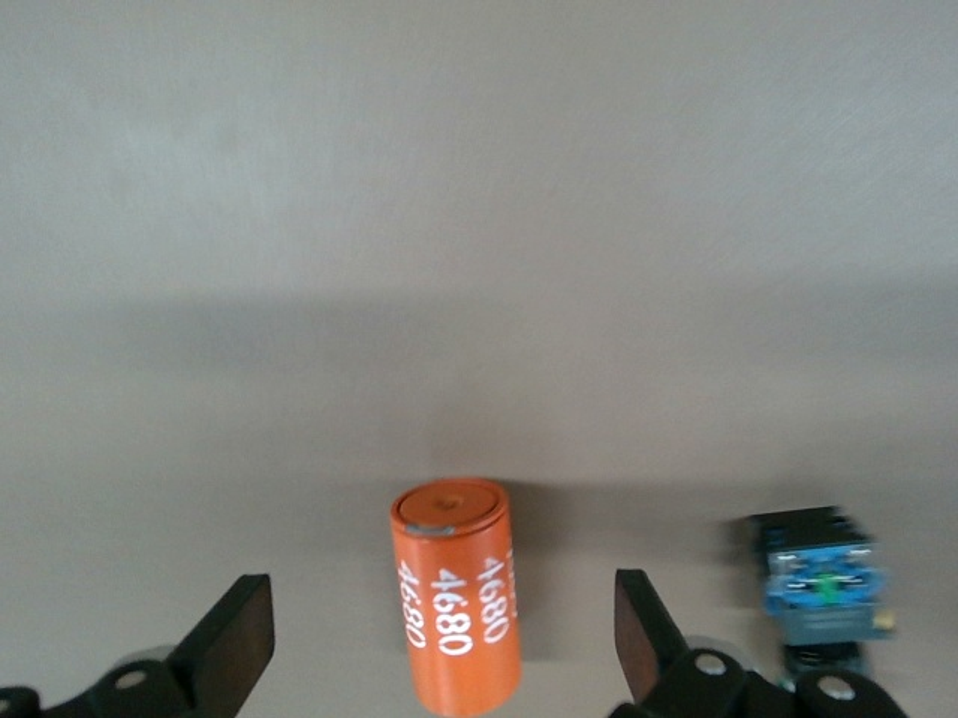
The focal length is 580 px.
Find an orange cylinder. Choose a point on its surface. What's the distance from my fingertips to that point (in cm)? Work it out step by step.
Where the fingertips would meet: at (447, 584), depth ≈ 16.4 cm
Orange cylinder: at (458, 612), depth ≈ 21.1 cm
Ahead = object depth − fingertip depth = 21.1 − 16.4 = 4.7 cm
Right of the fingertips ≈ 0.1 cm
Down from the fingertips ≈ 2.8 cm
Total distance = √(ahead² + right² + down²) = √(4.7² + 0.1² + 2.8²) = 5.5 cm
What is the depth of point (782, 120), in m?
0.196
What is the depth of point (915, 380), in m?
0.210
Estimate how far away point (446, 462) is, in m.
0.242
